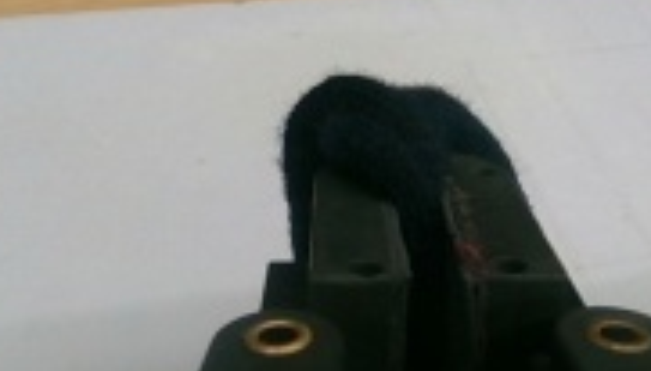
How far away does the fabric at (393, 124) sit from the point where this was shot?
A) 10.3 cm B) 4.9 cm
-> A
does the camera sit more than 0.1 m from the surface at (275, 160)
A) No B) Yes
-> B
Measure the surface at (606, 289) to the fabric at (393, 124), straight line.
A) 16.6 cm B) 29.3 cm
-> A
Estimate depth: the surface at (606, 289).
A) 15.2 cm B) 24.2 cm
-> B
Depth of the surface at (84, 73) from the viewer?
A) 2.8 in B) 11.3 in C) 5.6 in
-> B
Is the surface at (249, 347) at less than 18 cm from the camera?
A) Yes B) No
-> A
